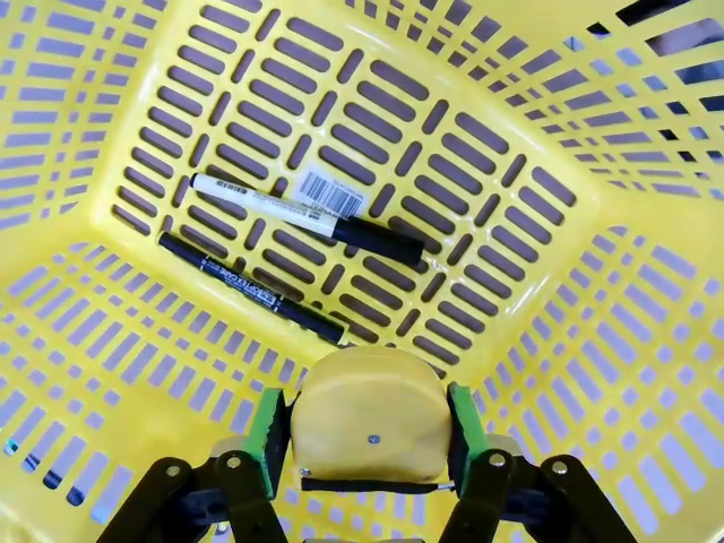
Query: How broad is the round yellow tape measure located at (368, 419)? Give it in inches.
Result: 1.9
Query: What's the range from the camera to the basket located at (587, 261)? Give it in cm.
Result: 20.9
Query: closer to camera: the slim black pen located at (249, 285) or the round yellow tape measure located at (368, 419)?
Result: round yellow tape measure
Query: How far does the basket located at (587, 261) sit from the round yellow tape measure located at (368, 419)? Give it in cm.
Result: 16.3
